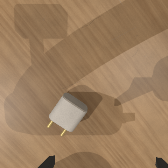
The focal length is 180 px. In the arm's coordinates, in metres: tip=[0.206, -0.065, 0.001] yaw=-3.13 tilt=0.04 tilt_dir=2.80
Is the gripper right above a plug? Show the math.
Plug: pixel (68, 113)
Where the gripper would land: (102, 124)
Gap right in the image ≈ -0.040 m
Gap up in the image ≈ 0.024 m
Image right, in the arm's axes = (cos(yaw), sin(yaw)) = (cos(-3.13), sin(-3.13)) = (-1.000, -0.012)
Image up, in the arm's axes = (-sin(yaw), cos(yaw)) = (0.012, -1.000)
Move = gap right * image right + gap up * image up = -0.040 * (-1.000, -0.012) + 0.024 * (0.012, -1.000) = (0.040, -0.024) m
Target = tip + move = (0.206, -0.065) + (0.040, -0.024) = (0.246, -0.089) m
Distance to move = sqrt(0.040^2 + (-0.024)^2) = 0.047 m
Lined up (within 0.02 m)? 0.047 >= 0.02, so no
